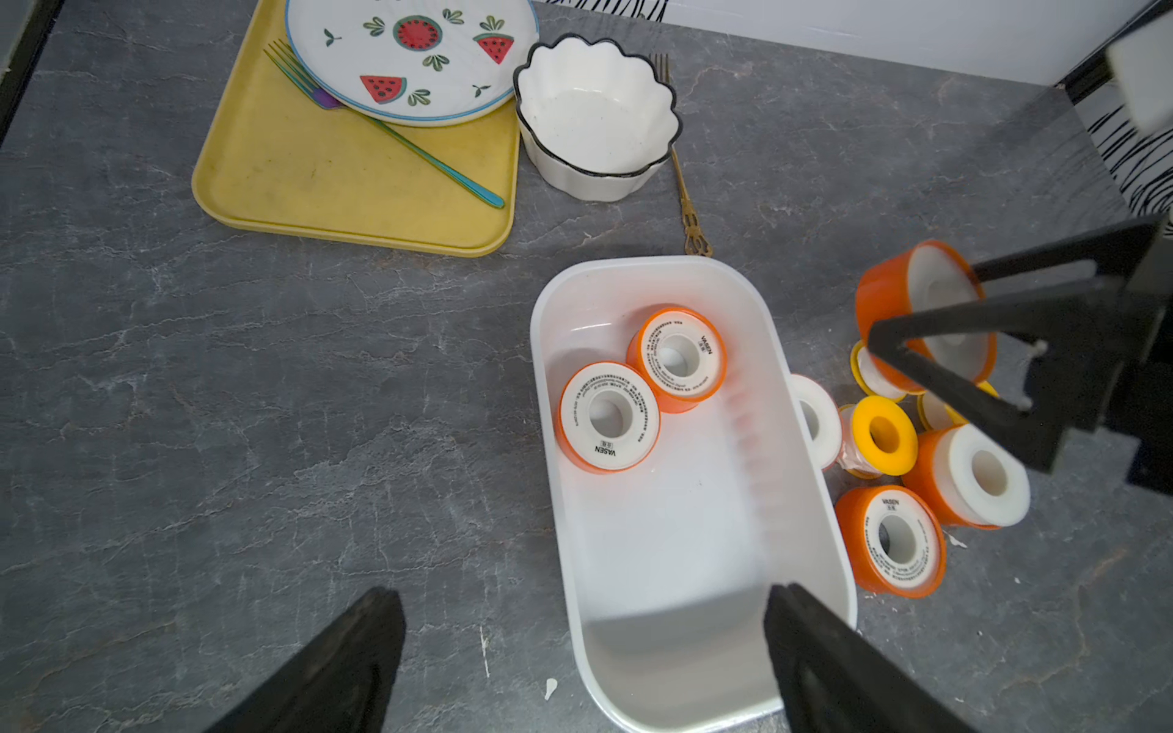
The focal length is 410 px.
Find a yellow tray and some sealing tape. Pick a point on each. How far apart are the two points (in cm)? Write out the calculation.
Yellow tray: pixel (299, 171), depth ≈ 31.5 cm
Sealing tape: pixel (678, 347), depth ≈ 31.1 cm
Gap across the image ≈ 31.6 cm
Depth gap = 31.5 - 31.1 = 0.4 cm
Total distance = sqrt(gap across the image^2 + depth gap^2) = sqrt(31.6^2 + 0.4^2) = 31.6 cm
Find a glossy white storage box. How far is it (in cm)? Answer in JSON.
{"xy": [682, 532], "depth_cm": 28.6}
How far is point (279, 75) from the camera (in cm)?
33.5
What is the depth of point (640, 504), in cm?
28.6
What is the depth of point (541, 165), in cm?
33.8
